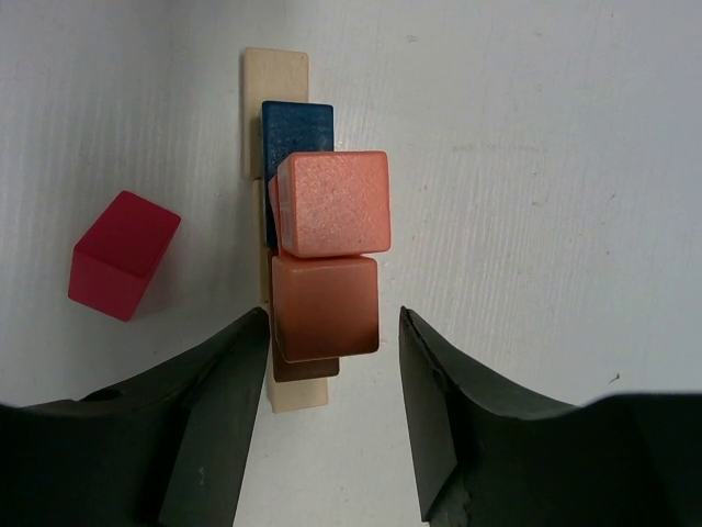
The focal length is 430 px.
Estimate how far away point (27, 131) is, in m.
0.190
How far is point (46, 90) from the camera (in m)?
0.190
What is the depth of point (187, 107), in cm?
20.6
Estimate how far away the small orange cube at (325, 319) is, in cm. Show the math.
Real span: about 3.0 cm
Edge pixels: (324, 259), (326, 358)
Apparent span = sqrt((326 - 324)^2 + (358 - 259)^2) = 99 px
Distance = focal length * real span / apparent span = 430 * 3.0 / 99 = 13.0 cm
